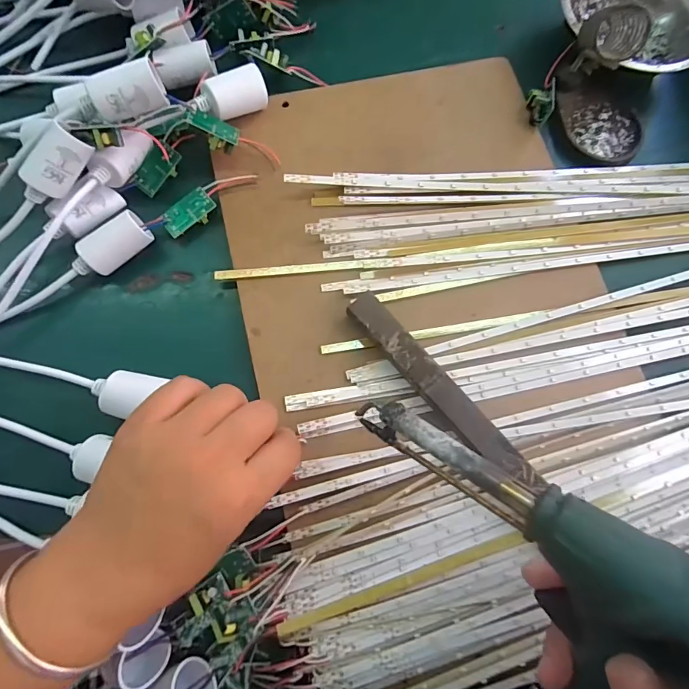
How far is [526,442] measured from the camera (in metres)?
0.28

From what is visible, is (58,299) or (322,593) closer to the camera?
(322,593)

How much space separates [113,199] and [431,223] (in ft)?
0.76

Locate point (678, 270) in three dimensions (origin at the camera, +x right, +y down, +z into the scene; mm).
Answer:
(251, -58, 310)

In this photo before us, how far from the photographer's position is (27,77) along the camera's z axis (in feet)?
1.07

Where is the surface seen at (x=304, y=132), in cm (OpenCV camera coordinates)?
(-3.2, -17.0, 32.0)

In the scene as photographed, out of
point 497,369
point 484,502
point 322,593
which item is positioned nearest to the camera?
point 484,502

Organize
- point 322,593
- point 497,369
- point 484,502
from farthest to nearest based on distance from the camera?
1. point 497,369
2. point 322,593
3. point 484,502

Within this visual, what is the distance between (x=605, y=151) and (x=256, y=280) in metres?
0.30

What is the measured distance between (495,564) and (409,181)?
0.27 m

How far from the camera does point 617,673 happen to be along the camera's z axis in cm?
16.5

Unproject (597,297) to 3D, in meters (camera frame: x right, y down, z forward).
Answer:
(0.185, -0.036, 0.304)

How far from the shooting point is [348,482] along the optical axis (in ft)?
0.88

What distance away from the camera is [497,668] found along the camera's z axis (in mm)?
263

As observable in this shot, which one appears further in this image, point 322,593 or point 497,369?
point 497,369

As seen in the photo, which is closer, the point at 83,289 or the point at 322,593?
the point at 322,593

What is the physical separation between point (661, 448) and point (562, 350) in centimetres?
8.8

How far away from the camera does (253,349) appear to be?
28.5 centimetres

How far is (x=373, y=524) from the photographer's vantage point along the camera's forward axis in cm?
26.6

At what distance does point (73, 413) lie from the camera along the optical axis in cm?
26.2

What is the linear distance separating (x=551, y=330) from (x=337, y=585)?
22.0cm

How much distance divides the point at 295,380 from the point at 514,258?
0.597ft

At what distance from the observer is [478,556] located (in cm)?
26.8
